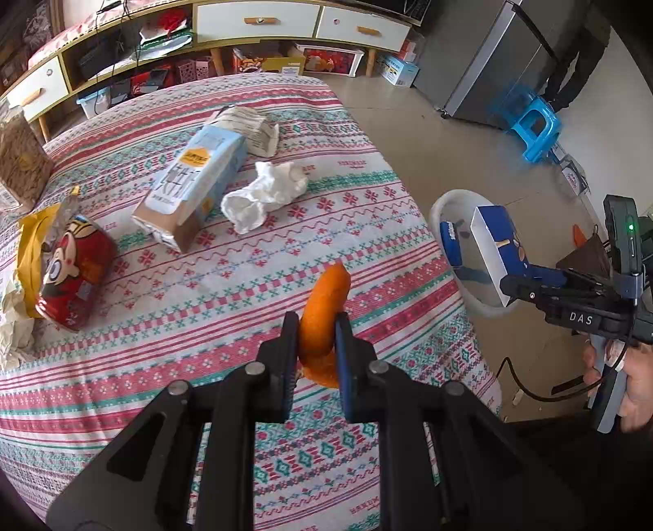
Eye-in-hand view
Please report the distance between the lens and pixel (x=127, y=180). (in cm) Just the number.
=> 20.2
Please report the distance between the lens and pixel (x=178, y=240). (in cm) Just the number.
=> 16.7
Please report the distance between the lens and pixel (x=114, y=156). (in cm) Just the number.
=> 20.9
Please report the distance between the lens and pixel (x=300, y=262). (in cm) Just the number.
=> 20.5
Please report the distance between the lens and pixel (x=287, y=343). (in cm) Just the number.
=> 8.9
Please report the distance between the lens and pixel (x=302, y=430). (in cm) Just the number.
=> 14.8
